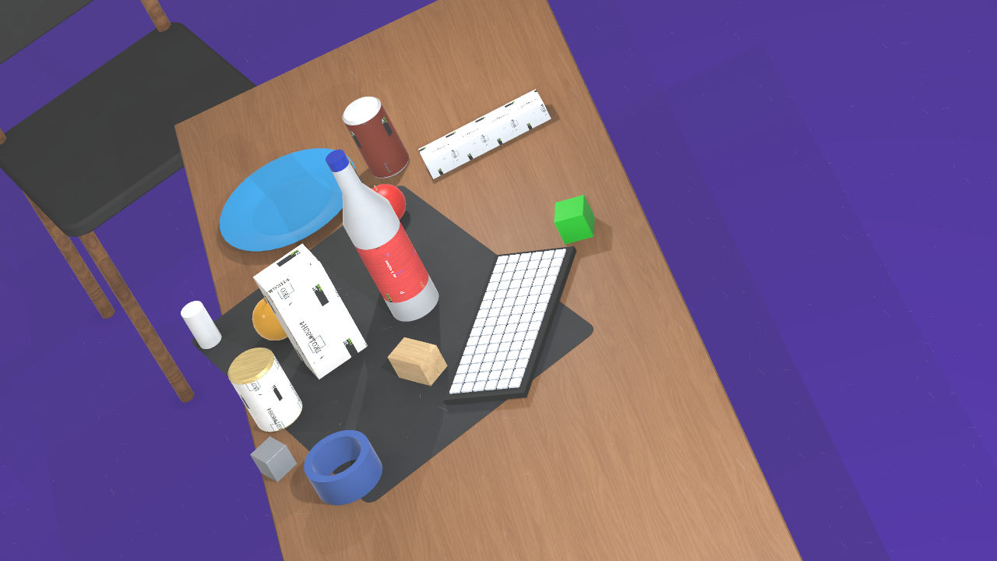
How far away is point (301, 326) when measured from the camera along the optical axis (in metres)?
4.708

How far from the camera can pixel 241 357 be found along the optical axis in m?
4.691

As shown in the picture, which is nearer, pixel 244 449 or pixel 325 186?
pixel 325 186

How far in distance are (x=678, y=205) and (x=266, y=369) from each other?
1394 millimetres

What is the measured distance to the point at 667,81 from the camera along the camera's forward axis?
20.137 feet

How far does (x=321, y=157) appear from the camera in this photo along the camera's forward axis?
516.5 centimetres

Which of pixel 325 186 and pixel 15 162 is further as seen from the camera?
pixel 15 162

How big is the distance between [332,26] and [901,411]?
196.4 centimetres

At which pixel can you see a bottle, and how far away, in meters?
[383, 245], 4.691 meters

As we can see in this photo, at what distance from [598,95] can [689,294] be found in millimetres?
681

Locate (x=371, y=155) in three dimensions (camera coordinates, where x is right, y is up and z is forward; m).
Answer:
(-0.199, 0.197, 5.045)

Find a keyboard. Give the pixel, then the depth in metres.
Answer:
(510, 326), 4.656 metres

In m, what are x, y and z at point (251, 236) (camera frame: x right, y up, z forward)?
(-0.391, 0.070, 5.087)

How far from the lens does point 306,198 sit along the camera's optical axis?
5.115 metres

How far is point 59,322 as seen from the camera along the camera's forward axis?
20.759 feet

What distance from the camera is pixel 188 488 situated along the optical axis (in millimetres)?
5789

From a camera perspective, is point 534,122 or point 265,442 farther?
point 534,122

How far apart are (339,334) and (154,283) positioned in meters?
1.618

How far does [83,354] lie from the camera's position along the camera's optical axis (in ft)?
20.390
